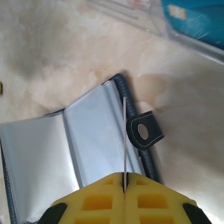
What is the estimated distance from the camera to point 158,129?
137 mm

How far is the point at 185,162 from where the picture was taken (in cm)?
12.7

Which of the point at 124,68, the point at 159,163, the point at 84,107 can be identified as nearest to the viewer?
the point at 159,163

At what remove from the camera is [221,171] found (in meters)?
0.113

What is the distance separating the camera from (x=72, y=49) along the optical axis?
205 mm

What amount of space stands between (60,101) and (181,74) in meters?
0.139

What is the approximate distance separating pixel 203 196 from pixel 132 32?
0.455 ft

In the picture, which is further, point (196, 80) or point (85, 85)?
point (85, 85)

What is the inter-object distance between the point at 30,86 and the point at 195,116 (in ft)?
0.705

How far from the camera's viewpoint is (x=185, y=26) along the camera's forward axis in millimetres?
109

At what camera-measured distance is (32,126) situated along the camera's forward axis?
178 millimetres

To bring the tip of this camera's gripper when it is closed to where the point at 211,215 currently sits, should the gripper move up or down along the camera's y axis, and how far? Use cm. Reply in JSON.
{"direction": "down", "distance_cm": 3.3}

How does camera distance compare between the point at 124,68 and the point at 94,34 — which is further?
the point at 94,34

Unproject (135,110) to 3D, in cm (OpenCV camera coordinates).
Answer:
(2.0, -0.1, 15.2)

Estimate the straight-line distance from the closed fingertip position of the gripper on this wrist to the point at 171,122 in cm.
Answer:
6.3

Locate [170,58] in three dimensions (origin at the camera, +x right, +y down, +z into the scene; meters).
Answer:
(0.044, -0.040, 0.136)

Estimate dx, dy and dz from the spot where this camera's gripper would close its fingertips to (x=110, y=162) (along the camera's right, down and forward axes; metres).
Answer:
(-0.008, 0.009, 0.071)

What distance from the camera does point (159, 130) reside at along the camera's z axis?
0.452 ft

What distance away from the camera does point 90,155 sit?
177mm

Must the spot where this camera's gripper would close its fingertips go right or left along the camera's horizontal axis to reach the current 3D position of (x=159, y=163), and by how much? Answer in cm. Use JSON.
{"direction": "right", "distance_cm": 3.0}

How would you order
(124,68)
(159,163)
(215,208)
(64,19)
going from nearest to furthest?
(215,208), (159,163), (124,68), (64,19)

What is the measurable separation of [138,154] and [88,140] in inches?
2.14

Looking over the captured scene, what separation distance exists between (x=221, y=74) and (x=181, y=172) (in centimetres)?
7.3

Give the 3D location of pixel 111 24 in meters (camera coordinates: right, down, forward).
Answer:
(-0.001, -0.082, 0.172)

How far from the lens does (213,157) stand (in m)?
0.116

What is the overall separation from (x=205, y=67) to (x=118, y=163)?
10.2 centimetres

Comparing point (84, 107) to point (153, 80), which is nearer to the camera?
point (153, 80)
